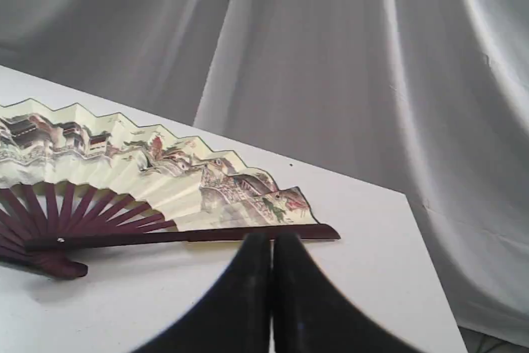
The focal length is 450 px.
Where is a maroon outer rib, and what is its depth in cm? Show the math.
Pixel: (308, 231)
Edge pixels: (37, 243), (335, 231)
Apparent size = √((335 − 37)² + (243 − 231)²) = 298 px
True size ≈ 31.8 cm
Distance from the camera = focal length × true size / apparent size = 450 × 31.8 / 298 = 48.0 cm
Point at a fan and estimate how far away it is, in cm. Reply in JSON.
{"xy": [68, 179], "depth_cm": 46.7}
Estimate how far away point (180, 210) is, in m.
0.471
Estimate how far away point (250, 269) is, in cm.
9.3
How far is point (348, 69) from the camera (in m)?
1.327
